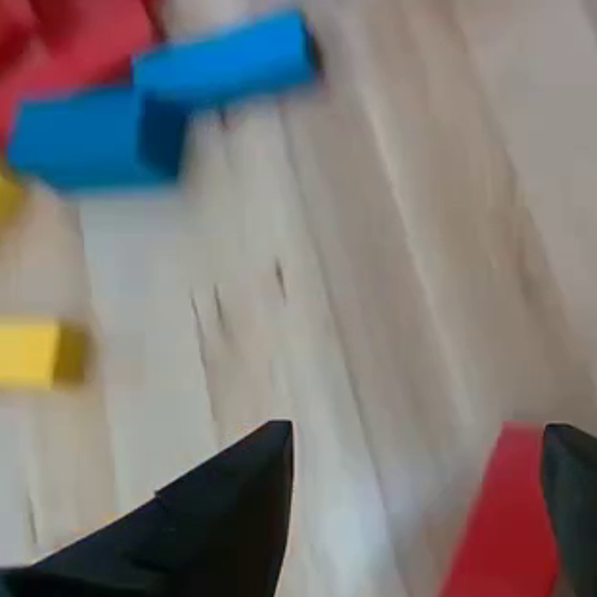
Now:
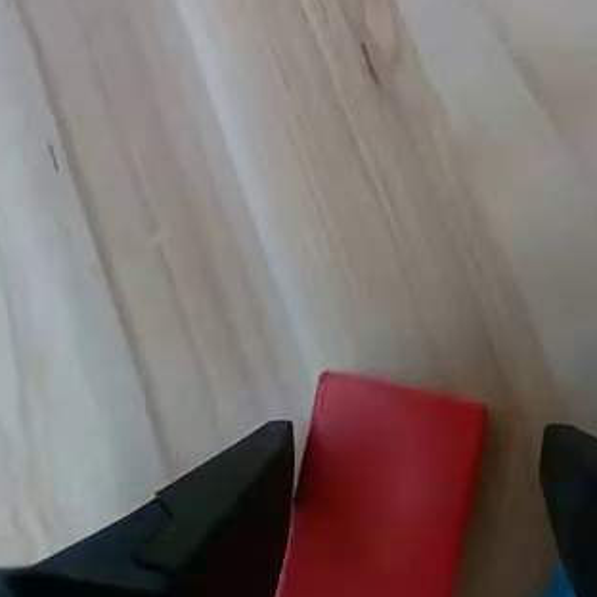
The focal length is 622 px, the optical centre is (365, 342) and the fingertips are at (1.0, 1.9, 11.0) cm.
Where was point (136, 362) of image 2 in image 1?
[371, 448]
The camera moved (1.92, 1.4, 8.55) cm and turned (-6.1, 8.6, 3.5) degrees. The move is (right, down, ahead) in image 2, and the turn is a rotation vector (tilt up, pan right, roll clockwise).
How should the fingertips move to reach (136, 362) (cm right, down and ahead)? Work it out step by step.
In image 1: (371, 448)
Lens distortion: small
With the camera's turn undone = (371, 448) rotated by (6.1, -8.6, -3.5) degrees = (282, 384)
Parallax in x = 282 - 136 = 146 px
Pixels from centre = 282 - 365 = -83 px
Depth = (focal length * move right - pixels from centre * move ahead) / parallax = (622 * 1.92 - (-83) * 8.55) / 146 = (1194.24 - (-709.65)) / 146 = 1903.89 / 146 = 13.0 cm
Right of the camera = (x - centre x) * depth / focal length = (136 - 365) * 13.0 / 622 = -4.8 cm
Down from the camera = (y - centre y) * depth / focal length = (362 - 342) * 13.0 / 622 = 0.4 cm
Offset = (right, down, depth) - fingertips = (-4.8, 0.4, 13.0) - (1.0, 1.9, 11.0) = (-5.8, -1.5, 2.0) cm
Between the fingers? no
